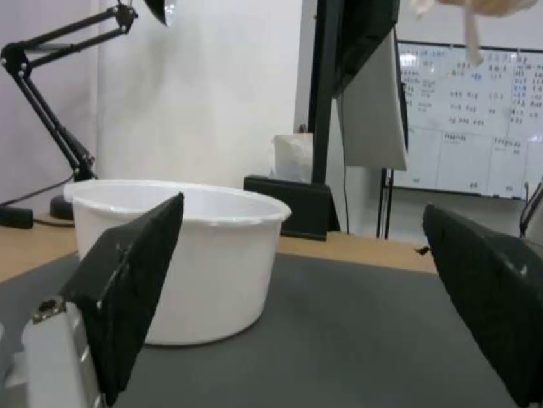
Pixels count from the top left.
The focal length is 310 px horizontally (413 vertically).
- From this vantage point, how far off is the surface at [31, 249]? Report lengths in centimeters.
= 45.1
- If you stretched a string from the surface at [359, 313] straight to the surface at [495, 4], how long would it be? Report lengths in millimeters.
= 270
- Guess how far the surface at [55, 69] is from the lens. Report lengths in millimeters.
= 828
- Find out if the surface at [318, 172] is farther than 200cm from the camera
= Nope
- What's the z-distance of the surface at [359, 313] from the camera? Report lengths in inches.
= 14.9
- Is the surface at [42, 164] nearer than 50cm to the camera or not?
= Nope
